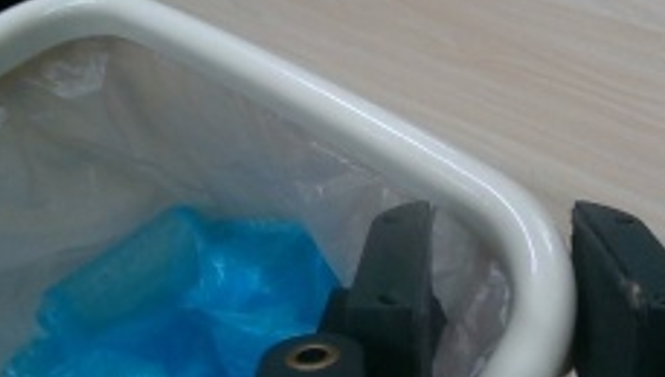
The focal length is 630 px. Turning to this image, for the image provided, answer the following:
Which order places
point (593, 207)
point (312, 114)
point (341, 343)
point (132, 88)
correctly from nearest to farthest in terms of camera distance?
1. point (341, 343)
2. point (593, 207)
3. point (312, 114)
4. point (132, 88)

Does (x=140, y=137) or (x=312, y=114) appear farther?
(x=140, y=137)

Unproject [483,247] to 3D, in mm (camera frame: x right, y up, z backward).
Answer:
(23, -9, -95)

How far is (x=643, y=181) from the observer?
257mm

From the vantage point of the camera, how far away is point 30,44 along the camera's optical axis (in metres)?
0.176

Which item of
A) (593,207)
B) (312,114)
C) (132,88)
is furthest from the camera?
(132,88)

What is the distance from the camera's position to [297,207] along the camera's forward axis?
17.8 centimetres

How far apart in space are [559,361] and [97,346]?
0.148 m

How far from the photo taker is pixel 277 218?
0.629 feet

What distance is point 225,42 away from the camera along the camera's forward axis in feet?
0.480

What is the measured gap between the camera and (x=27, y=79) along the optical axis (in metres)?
0.180

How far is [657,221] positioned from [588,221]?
0.596 feet

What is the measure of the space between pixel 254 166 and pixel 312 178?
0.092ft

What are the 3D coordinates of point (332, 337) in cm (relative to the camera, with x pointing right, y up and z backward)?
(0.0, -1.7, -7.2)

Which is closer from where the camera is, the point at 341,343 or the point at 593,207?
the point at 341,343

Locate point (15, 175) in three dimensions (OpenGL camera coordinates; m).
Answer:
(-0.083, 0.003, -0.185)

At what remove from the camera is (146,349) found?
0.187 m

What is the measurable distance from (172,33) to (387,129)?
0.069 m

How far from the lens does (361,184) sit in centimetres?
12.8

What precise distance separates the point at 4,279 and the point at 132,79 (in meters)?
0.066

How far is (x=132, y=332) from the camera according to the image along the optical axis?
0.193 meters

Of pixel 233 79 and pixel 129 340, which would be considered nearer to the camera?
pixel 233 79

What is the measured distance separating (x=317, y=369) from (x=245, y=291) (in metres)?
0.120
